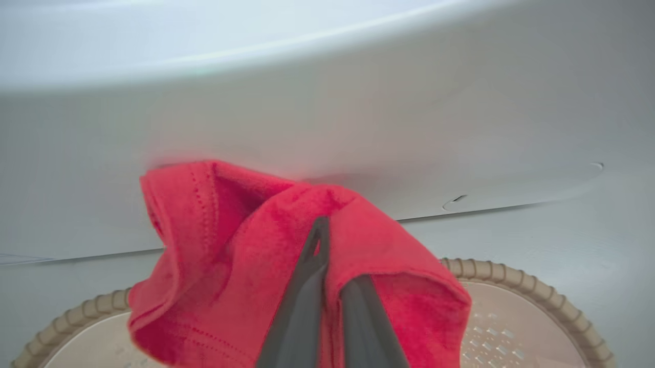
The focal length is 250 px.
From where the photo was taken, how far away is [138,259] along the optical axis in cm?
24.9

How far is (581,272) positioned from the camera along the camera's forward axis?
0.290 metres

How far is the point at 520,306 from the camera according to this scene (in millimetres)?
121

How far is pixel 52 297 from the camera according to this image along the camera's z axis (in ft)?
0.771

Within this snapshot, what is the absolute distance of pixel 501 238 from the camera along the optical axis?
0.286m

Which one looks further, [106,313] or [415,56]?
[106,313]

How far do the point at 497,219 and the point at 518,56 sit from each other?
0.262 meters

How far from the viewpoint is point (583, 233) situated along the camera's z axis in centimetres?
30.5

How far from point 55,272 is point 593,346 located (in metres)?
0.422

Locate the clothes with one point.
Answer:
(214, 246)

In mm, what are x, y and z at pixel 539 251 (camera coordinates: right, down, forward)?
(255, 68, 289)

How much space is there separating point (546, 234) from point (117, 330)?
418mm

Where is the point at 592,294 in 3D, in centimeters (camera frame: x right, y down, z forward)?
(32.4, 12.2, 28.4)

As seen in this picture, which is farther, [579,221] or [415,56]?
[579,221]

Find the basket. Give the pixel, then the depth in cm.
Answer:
(516,278), 11.2 cm

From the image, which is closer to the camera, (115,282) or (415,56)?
(415,56)

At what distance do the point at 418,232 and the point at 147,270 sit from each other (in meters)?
0.285

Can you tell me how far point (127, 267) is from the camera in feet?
0.812

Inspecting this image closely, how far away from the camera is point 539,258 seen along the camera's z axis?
286mm
